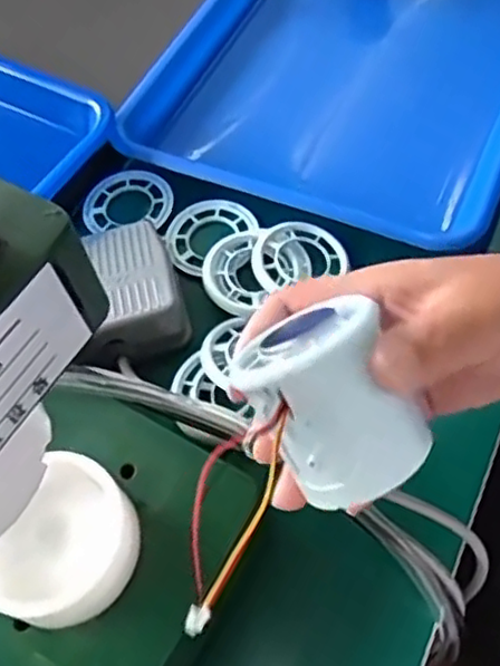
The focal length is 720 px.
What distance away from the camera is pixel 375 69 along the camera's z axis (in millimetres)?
587

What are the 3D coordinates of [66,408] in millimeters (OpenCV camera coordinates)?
(-85, 34, 344)

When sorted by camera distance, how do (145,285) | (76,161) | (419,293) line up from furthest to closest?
(76,161)
(145,285)
(419,293)

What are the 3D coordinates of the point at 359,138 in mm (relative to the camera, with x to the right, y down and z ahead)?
(96, -170, 607)

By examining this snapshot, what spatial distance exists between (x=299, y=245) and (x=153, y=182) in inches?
4.49

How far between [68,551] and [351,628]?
0.134 m

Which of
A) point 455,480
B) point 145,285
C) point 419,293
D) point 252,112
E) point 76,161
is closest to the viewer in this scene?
point 419,293

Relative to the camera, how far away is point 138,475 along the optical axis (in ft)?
1.077

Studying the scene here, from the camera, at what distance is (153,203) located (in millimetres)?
462

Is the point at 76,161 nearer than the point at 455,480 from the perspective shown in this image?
No

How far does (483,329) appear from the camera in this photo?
0.253m

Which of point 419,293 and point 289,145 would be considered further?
point 289,145

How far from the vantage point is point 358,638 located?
0.337 metres

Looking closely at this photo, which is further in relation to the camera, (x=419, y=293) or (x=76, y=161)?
(x=76, y=161)

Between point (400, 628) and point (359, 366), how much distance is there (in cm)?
16.7

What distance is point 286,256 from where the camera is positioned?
41.9cm

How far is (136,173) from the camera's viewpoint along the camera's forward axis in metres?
0.474

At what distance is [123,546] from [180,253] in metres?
0.196

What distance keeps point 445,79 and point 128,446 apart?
1.430 feet

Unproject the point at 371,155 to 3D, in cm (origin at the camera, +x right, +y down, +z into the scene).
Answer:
(10.7, -15.7, 61.3)

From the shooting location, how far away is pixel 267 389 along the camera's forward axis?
23.2 centimetres

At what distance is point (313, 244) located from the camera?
0.424m

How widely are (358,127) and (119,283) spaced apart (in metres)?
0.308
